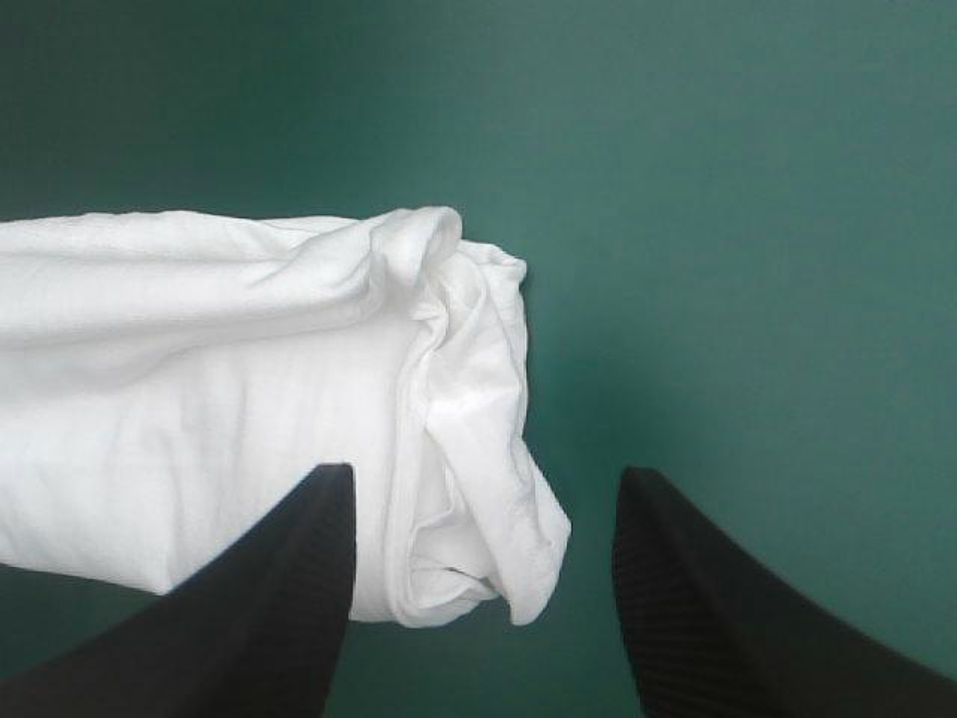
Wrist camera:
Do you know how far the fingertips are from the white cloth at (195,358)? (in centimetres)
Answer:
Estimated at 17.8 cm.
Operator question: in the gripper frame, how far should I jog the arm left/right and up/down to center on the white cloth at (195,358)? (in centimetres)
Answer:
You'd move 10.3 cm to the left and 3.2 cm down.
